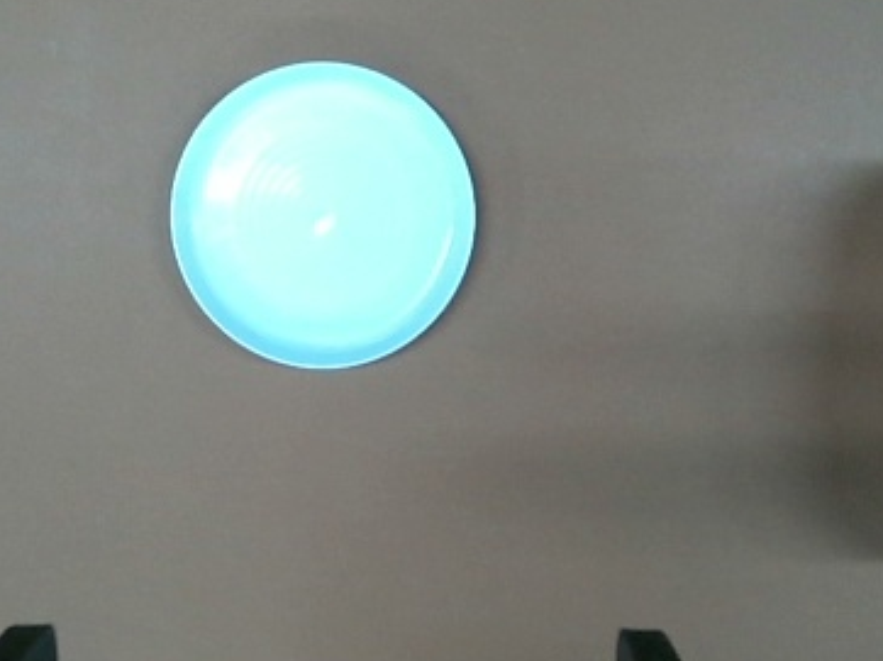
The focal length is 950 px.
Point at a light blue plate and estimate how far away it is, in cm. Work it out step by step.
Position in the image: (325, 191)
Edges: (323, 62), (323, 367)
Size in pixels = 367 − 62 = 305 px
Physical size ≈ 18.6 cm
Distance = focal length × physical size / size in pixels = 950 × 18.6 / 305 = 57.9 cm
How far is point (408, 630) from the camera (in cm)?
61.7
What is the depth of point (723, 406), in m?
0.602
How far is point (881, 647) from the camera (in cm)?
61.5
